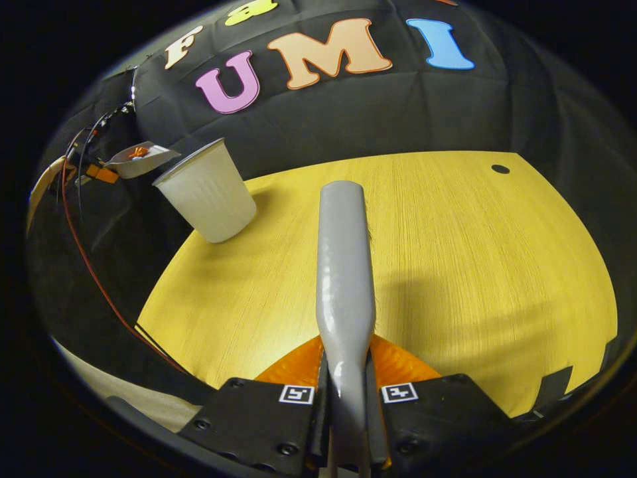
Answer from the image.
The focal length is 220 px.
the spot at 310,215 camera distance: 407 mm
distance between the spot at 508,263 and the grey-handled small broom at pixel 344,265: 240 mm
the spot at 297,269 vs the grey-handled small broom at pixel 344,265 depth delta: 197 mm
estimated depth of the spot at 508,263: 190 mm
